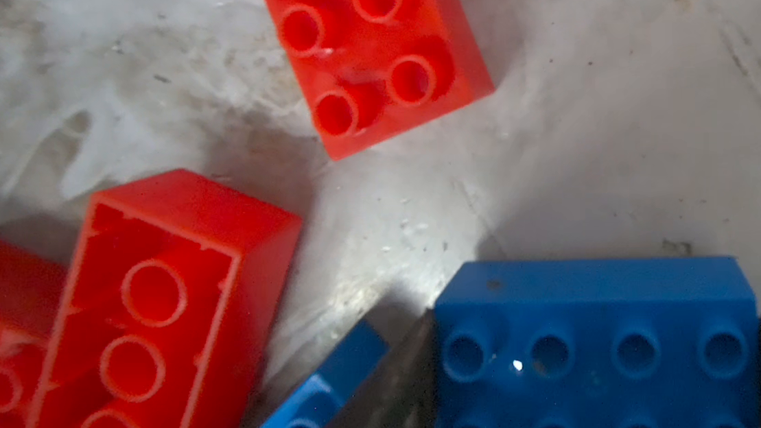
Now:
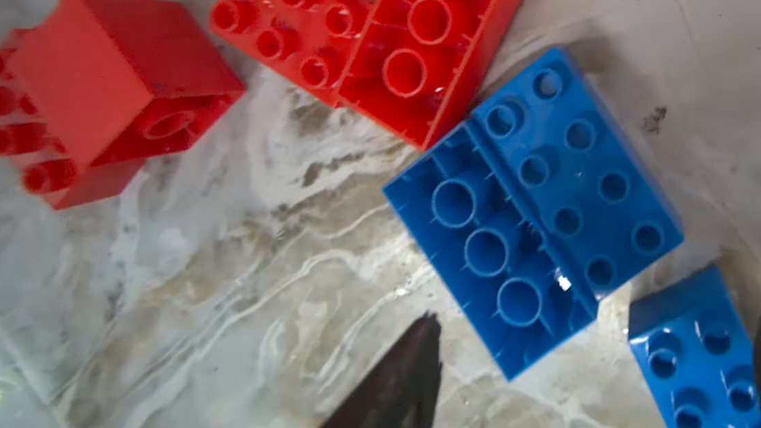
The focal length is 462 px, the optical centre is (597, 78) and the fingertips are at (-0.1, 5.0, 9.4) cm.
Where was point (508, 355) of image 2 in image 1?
out of view
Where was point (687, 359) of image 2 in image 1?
out of view
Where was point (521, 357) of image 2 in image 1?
out of view
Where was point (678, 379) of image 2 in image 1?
out of view
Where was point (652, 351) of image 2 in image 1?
out of view
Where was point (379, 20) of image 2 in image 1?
[58, 381]
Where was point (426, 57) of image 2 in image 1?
[135, 417]
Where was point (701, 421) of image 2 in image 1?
out of view
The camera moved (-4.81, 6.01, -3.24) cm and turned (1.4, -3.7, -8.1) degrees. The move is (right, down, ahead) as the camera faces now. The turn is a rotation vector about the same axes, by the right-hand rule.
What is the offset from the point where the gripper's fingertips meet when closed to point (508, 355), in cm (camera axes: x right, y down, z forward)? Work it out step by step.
In image 1: out of view, so can't triangulate
Estimated depth ~ 13.6 cm
Right of the camera ~ -2.6 cm
Down from the camera ~ 7.6 cm
Offset = (right, down, depth) - fingertips = (-2.6, 7.6, 13.6) - (-0.1, 5.0, 9.4) = (-2.5, 2.6, 4.2) cm
Between the fingers? no
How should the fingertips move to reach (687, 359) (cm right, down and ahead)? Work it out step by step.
In image 1: out of view, so can't triangulate
Estimated depth ~ 13.2 cm
Right of the camera ~ 2.6 cm
Down from the camera ~ 7.5 cm
Offset = (right, down, depth) - fingertips = (2.6, 7.5, 13.2) - (-0.1, 5.0, 9.4) = (2.7, 2.5, 3.8) cm
Between the fingers? no
